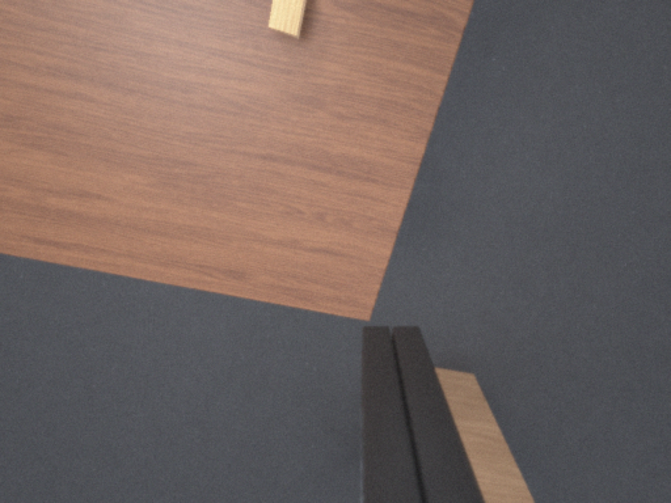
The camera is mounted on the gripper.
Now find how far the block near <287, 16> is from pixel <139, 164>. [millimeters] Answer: 225
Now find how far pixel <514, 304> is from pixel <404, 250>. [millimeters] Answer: 524
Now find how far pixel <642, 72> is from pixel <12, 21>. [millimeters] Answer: 1470
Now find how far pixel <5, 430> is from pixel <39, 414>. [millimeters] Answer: 234
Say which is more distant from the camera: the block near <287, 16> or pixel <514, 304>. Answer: pixel <514, 304>
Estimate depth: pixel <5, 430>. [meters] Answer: 1.74
